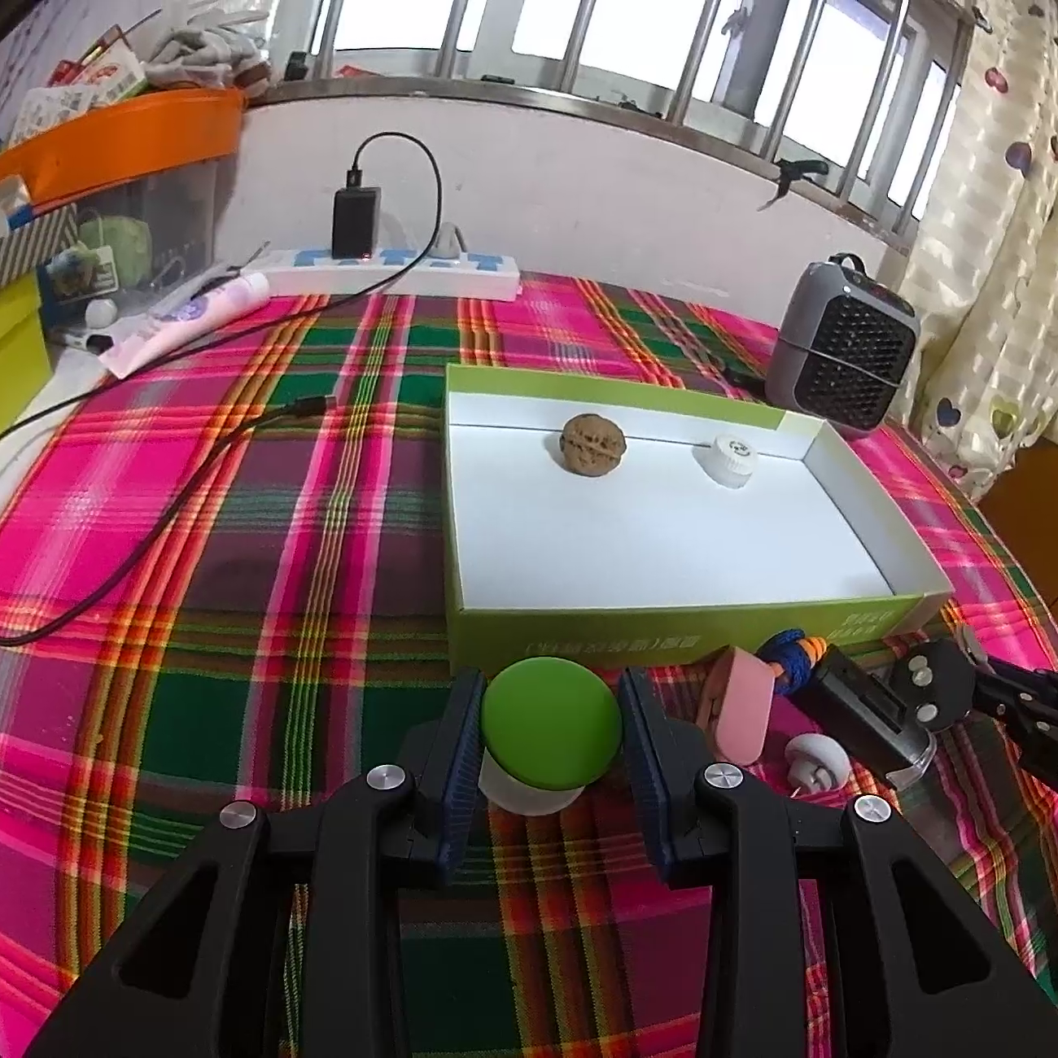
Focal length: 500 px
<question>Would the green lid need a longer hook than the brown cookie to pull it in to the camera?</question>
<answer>No</answer>
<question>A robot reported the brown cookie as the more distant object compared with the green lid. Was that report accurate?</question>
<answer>Yes</answer>
